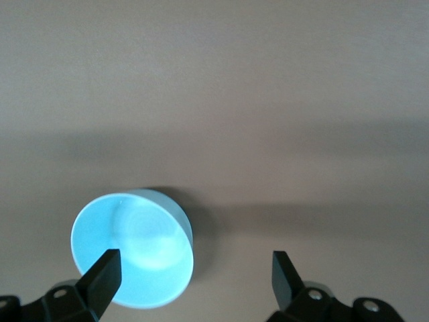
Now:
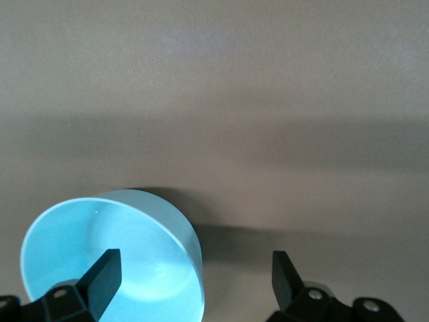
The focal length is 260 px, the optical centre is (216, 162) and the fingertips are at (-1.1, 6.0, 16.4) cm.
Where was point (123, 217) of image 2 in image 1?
[139, 206]
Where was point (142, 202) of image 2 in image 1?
[154, 196]
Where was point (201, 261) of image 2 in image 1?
[192, 240]
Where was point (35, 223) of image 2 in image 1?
[77, 217]
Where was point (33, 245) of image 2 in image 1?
[78, 232]
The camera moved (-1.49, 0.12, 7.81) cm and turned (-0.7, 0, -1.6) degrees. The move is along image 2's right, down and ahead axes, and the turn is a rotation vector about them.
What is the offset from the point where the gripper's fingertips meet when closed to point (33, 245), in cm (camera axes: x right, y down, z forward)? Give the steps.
In image 1: (78, 232)
Lens distortion: small
With the camera's turn undone = (78, 232) rotated by (0.7, 0, 1.6) degrees = (77, 225)
Disparity in x = 77 − 33 = 44 px
Pixels from centre = 77 − 216 = -139 px
Depth = (focal length × move right − pixels from centre × move ahead) ÷ disparity = (260 × (-1.49) − (-139) × 7.81) ÷ 44 = (-387.4 − (-1085.59)) ÷ 44 = 698.19 ÷ 44 = 15.9 cm
Right of the camera ≈ -11.3 cm
Down from the camera ≈ 5.2 cm
Offset = (right, down, depth) − fingertips = (-11.3, 5.2, 15.9) − (-1.1, 6.0, 16.4) = (-10.2, -0.8, -0.5) cm
Between the fingers? no
